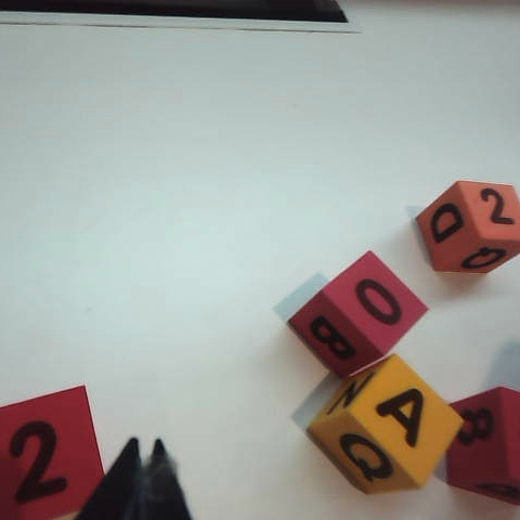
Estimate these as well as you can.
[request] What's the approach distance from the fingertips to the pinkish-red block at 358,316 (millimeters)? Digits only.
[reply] 173
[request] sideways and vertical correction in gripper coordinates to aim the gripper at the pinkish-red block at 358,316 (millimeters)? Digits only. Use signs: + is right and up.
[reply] [104, -89]
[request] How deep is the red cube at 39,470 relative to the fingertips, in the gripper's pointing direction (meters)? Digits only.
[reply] 0.076
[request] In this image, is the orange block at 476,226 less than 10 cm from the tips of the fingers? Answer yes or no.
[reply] no
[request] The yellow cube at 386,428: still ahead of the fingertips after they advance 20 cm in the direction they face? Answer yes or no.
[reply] no
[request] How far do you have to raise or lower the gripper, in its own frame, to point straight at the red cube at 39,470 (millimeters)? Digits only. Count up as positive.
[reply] -101
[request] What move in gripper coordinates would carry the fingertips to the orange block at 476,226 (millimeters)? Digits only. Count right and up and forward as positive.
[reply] [207, -69, 255]
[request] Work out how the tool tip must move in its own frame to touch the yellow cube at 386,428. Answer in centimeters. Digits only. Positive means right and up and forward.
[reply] [10.9, -12.3, 12.0]
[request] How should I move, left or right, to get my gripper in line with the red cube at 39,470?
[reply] left
